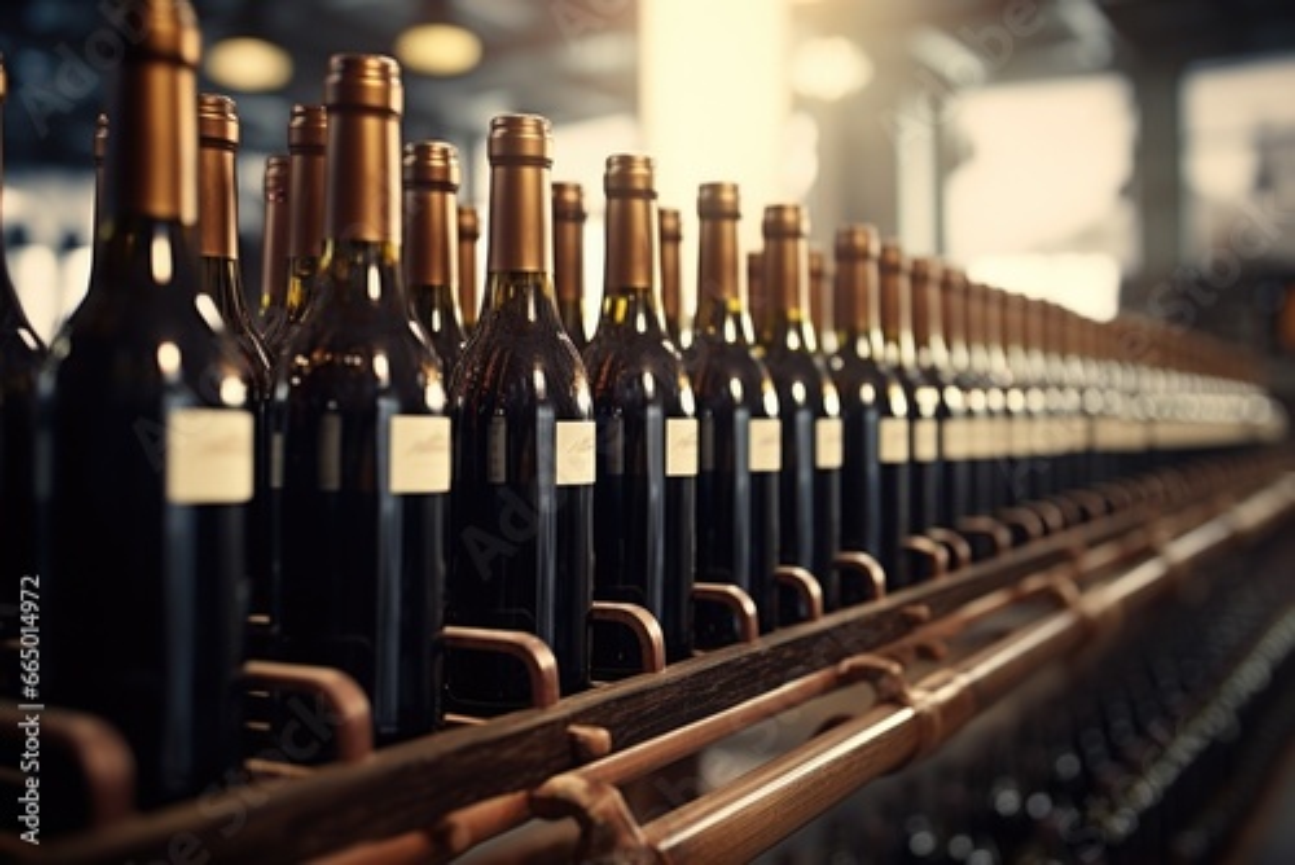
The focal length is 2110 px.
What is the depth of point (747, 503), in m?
1.23
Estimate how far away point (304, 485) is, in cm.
91.5
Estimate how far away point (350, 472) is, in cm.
91.1
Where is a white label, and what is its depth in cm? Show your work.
Position in the image: (208, 457)
Endpoints: (205, 503), (213, 410)
Span in the image = sqrt((213 - 205)^2 + (503 - 410)^2) = 93 px
Physical span ≈ 3.6 cm
Depth = focal length * physical span / span in the image = 2110 * 3.6 / 93 = 81.7 cm
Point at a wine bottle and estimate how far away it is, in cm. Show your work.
Position in the image: (363, 433)
Endpoints: (353, 55), (379, 739)
Span in the image = sqrt((379 - 353)^2 + (739 - 55)^2) = 684 px
Physical span ≈ 29.7 cm
Depth = focal length * physical span / span in the image = 2110 * 29.7 / 684 = 91.6 cm
